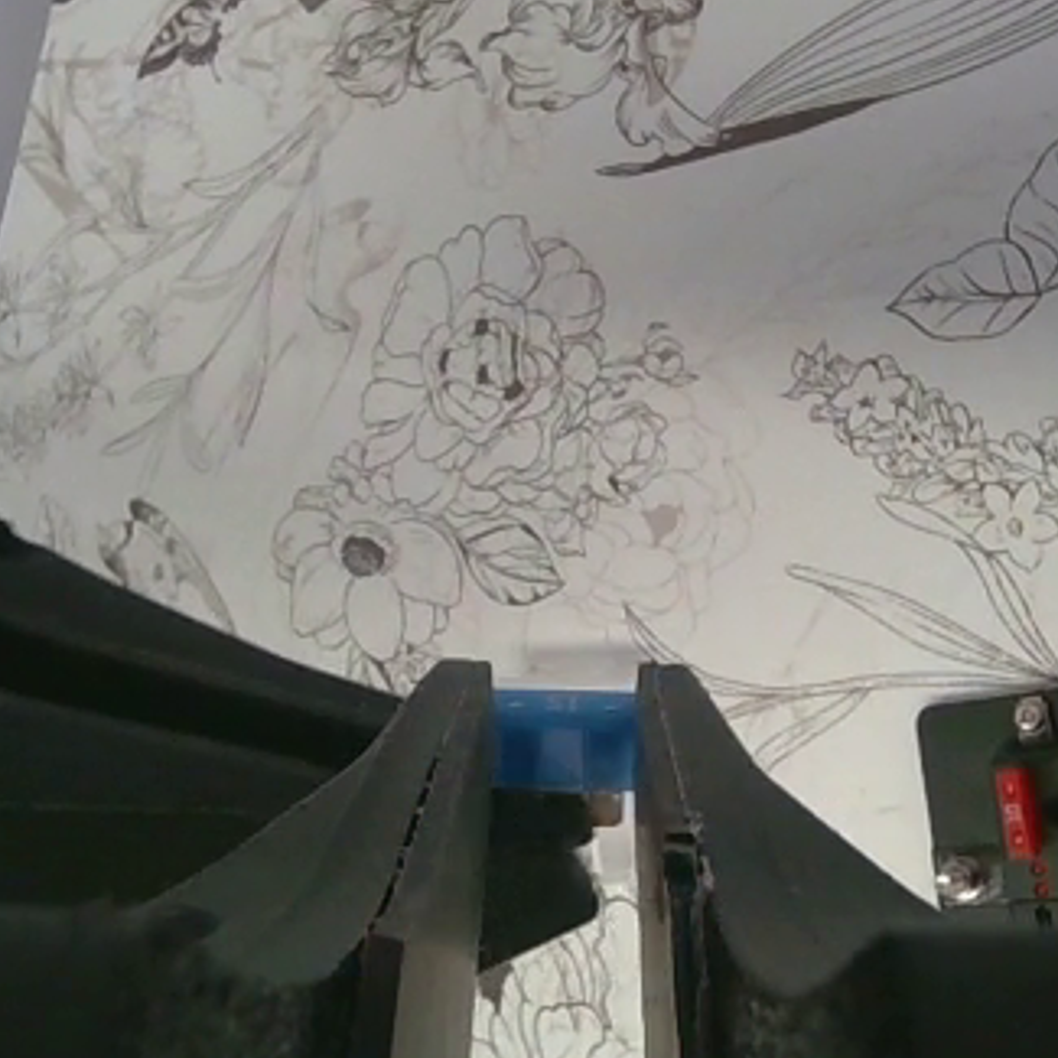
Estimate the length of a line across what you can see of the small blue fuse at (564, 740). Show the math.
Real span ≈ 1.2 cm
Edges: (564, 688), (564, 792)
Apparent span = 792 - 688 = 104 px
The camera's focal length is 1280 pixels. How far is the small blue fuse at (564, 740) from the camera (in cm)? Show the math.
Distance from the camera = focal length × real span / apparent span = 1280 × 1.2 / 104 = 14.8 cm
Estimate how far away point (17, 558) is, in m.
0.16
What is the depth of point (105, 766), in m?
0.14
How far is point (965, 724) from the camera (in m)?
0.32
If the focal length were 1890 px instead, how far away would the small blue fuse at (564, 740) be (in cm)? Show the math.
Distance from the camera = focal length × real span / apparent span = 1890 × 1.2 / 104 = 21.8 cm
